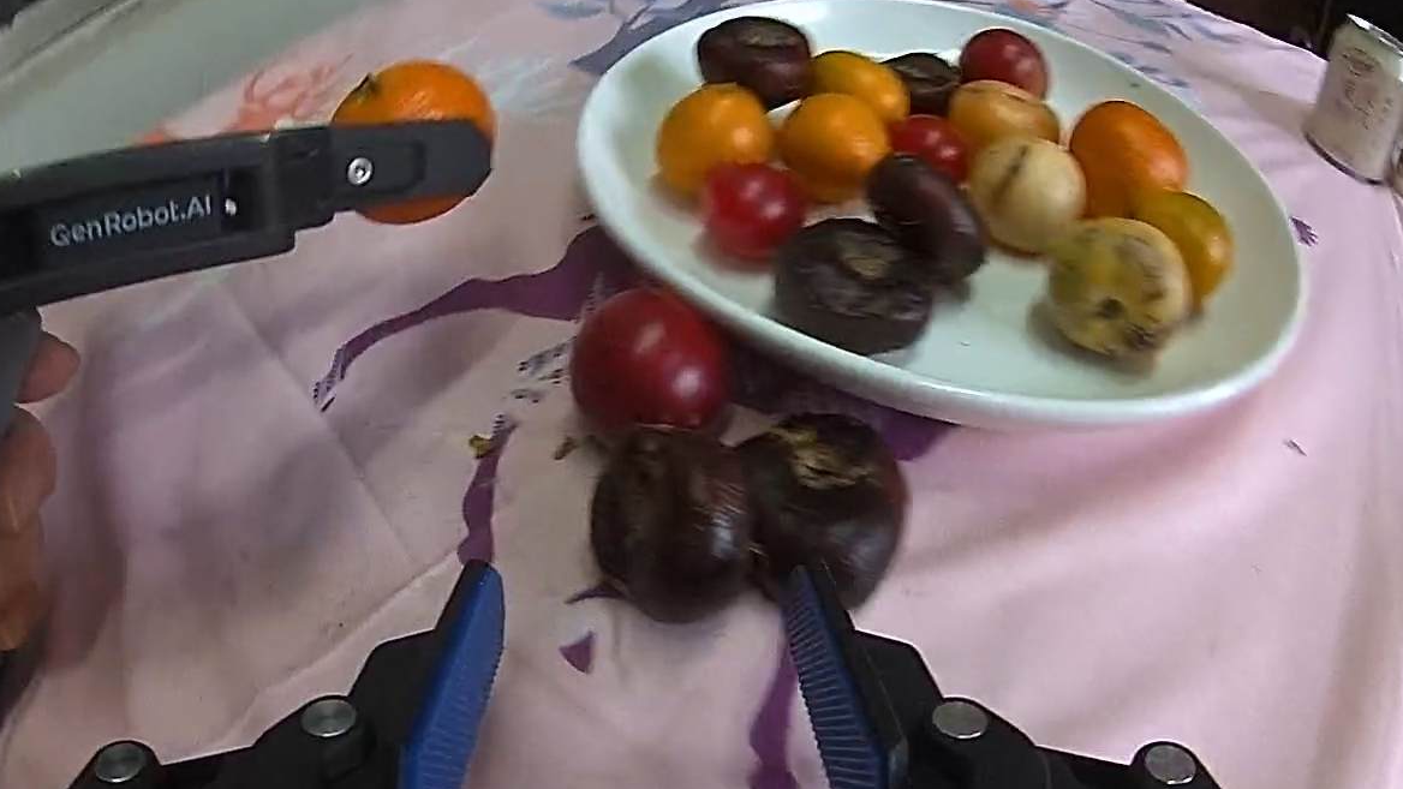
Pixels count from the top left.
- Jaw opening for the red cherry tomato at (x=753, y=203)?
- The width of the red cherry tomato at (x=753, y=203) is 0.029 m.
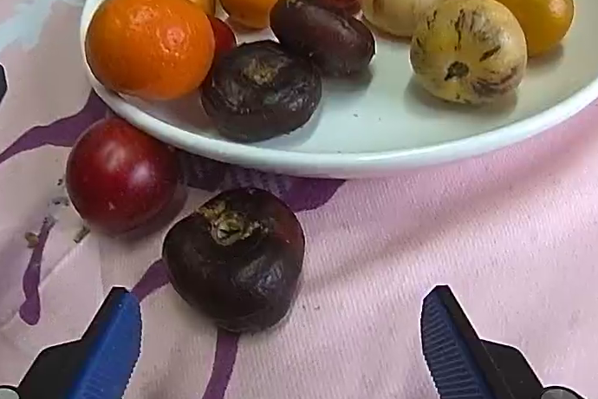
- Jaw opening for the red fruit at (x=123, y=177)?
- The width of the red fruit at (x=123, y=177) is 0.039 m.
